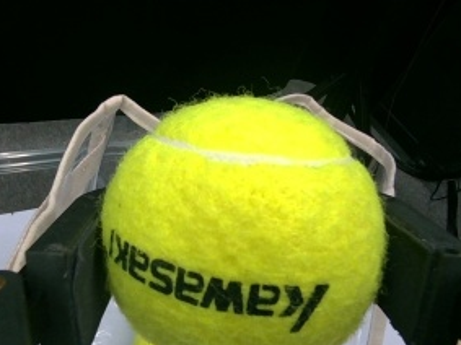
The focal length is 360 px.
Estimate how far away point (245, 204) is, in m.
0.062
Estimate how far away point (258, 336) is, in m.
0.066
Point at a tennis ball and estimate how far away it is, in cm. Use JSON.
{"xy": [241, 217], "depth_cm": 6.2}
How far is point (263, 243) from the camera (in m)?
0.061
